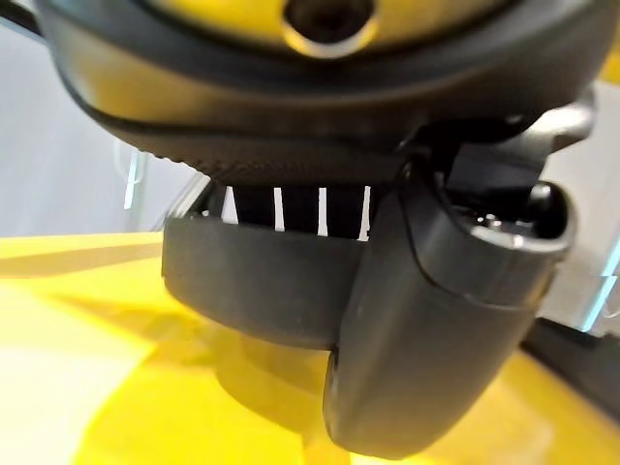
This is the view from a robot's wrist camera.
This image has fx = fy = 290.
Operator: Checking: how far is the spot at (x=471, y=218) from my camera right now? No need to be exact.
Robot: The camera is 6 centimetres from the spot at (x=471, y=218).
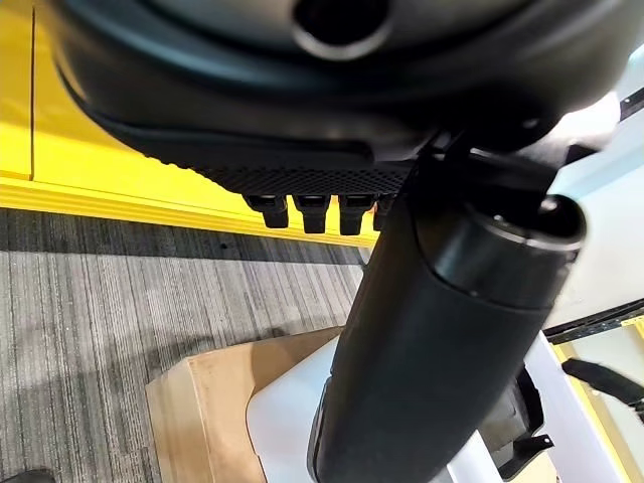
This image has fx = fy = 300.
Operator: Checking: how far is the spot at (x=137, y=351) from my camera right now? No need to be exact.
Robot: The camera is 50 centimetres from the spot at (x=137, y=351).
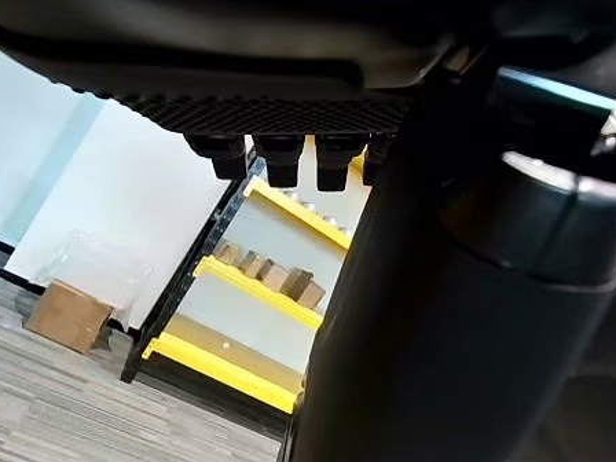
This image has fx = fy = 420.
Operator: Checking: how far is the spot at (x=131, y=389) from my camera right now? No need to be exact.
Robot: The camera is 146 centimetres from the spot at (x=131, y=389).
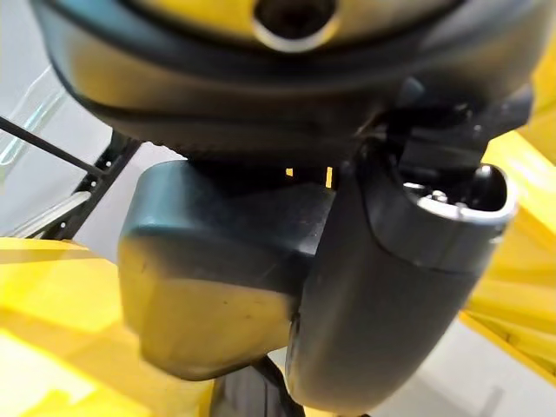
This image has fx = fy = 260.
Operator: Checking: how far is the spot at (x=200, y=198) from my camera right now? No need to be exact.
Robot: The camera is 9 centimetres from the spot at (x=200, y=198).
